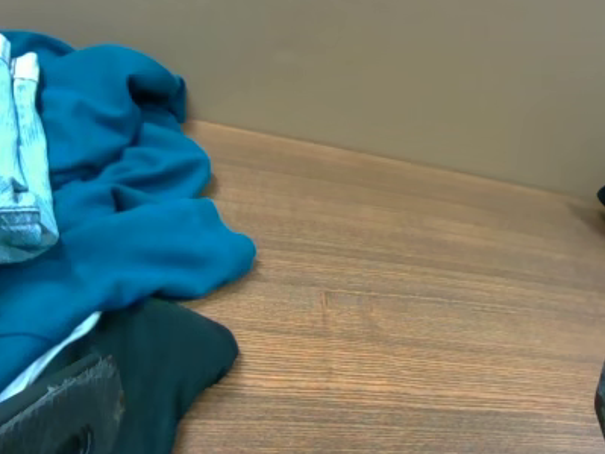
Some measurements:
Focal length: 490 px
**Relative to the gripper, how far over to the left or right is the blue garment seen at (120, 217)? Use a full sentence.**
The left/right displacement of the blue garment seen at (120, 217) relative to the tool tip is 168 mm to the left.

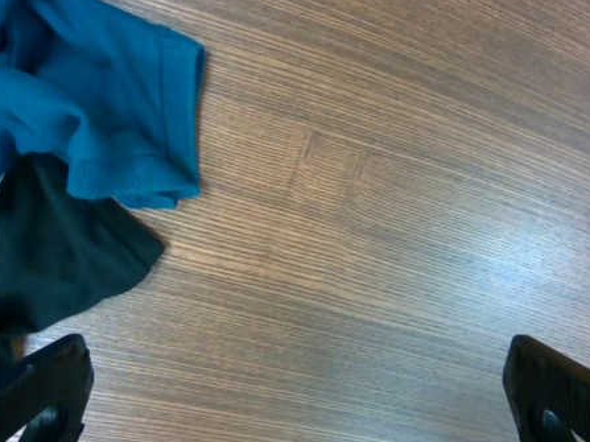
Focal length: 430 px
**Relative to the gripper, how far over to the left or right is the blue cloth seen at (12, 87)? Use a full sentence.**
The left/right displacement of the blue cloth seen at (12, 87) relative to the tool tip is 120 mm to the left.

